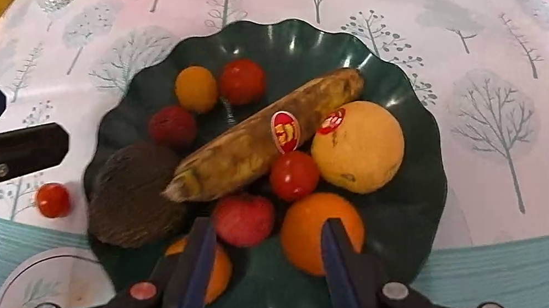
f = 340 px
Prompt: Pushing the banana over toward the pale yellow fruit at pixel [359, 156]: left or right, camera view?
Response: right

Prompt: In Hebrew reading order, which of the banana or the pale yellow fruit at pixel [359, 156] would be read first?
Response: the pale yellow fruit

